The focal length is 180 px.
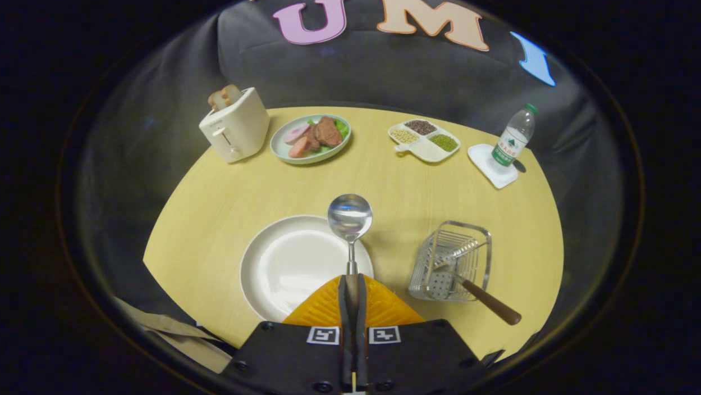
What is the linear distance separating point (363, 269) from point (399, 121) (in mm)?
478

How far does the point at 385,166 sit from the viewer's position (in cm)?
38.7

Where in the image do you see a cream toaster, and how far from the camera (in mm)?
(234,125), 341 mm

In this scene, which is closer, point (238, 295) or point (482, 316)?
point (482, 316)

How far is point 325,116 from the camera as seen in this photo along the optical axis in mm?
480

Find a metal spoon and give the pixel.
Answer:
(349, 217)

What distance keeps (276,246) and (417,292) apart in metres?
0.23

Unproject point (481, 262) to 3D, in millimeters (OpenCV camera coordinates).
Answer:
(226, 126, 238)

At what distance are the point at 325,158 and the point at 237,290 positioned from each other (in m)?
0.36

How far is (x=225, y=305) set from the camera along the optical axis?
224mm

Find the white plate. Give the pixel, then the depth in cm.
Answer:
(283,265), 26.3 cm

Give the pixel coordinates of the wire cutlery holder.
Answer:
[453, 259]

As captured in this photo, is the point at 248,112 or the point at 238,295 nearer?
the point at 238,295

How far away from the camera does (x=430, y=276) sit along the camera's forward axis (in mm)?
161

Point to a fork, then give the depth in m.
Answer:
(474,287), 0.125 m

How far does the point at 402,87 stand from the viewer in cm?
49.6

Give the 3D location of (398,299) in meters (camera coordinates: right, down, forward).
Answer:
(0.030, 0.073, 0.096)

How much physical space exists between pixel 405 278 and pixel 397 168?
25.1cm

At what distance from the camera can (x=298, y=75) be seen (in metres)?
0.53

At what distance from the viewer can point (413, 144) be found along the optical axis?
0.40 metres

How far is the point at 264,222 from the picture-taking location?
32.2 centimetres

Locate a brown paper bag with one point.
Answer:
(171, 332)
